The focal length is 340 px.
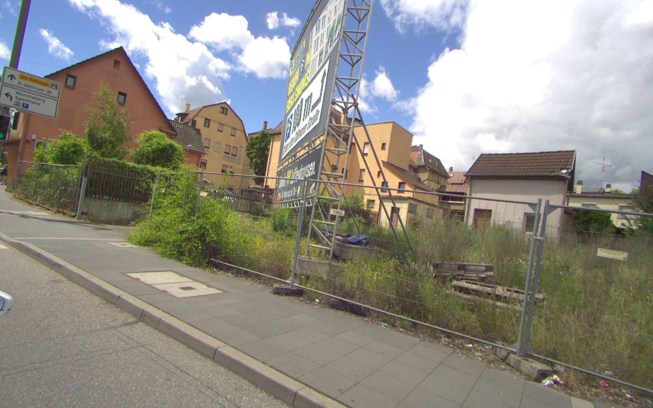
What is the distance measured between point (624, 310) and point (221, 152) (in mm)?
53941

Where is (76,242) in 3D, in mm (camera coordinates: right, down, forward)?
(-5897, 670, 7866)

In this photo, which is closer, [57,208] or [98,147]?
[57,208]

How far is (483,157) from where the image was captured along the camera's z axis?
20.4 metres

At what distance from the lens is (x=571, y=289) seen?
20.9ft

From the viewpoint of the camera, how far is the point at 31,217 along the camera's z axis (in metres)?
11.4

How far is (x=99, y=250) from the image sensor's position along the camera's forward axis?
24.1 feet

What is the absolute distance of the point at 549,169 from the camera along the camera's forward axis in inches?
663

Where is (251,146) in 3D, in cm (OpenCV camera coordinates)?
(-1144, -961, 5024)

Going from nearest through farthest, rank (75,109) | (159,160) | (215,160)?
(159,160)
(75,109)
(215,160)

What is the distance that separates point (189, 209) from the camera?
310 inches

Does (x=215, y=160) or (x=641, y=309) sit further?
(x=215, y=160)

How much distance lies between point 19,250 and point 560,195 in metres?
19.7

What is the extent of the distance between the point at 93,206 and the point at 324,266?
11.0 m

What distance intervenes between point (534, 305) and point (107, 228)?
41.8 feet

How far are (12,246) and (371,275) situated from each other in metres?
7.25

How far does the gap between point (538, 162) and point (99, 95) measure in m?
28.9

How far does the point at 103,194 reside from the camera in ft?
43.1

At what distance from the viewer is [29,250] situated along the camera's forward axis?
20.7 feet

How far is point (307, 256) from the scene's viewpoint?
6989 mm

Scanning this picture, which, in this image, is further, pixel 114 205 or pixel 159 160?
pixel 159 160

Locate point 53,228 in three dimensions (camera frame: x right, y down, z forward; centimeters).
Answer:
(-796, 44, 972)

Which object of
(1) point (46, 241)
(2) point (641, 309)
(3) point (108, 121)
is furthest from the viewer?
(3) point (108, 121)
